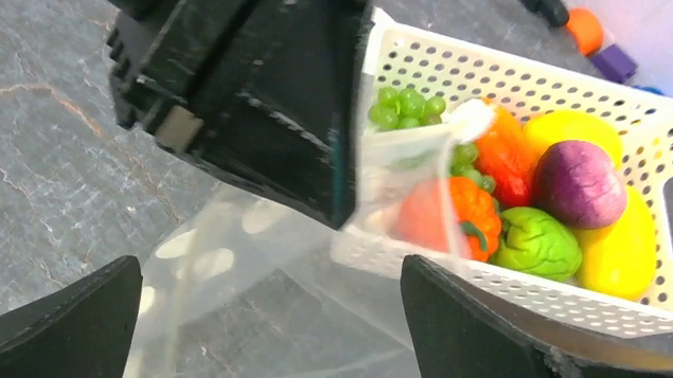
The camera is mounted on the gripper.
Query: To hold on to the yellow fruit at x=566, y=125 with a single half-width crop, which side should I cut away, right or left?
[A] right
[B] left
Result: B
Query: If someone blew on the yellow fruit at x=566, y=125 from the side facing away from the middle of the photo, which way would it drift in the image, left or right?
[A] left
[B] right
Result: A
